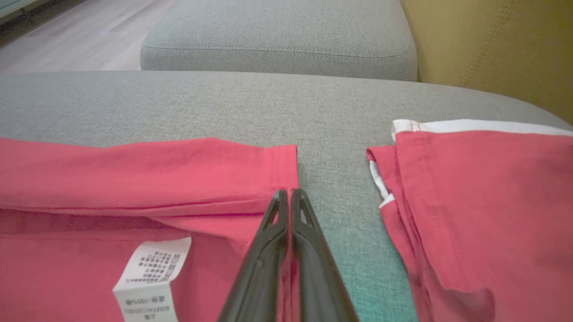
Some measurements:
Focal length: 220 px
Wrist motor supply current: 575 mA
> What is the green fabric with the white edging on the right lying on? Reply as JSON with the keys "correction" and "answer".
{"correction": "The fabric with the white edging is red, not green.", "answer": "a grey upholstered surface"}
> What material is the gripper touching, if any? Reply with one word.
Fabric
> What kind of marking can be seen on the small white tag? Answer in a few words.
Small dark printed text
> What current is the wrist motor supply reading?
The wrist motor supply current reads 575 mA.
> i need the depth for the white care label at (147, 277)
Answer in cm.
9.6 centimetres.
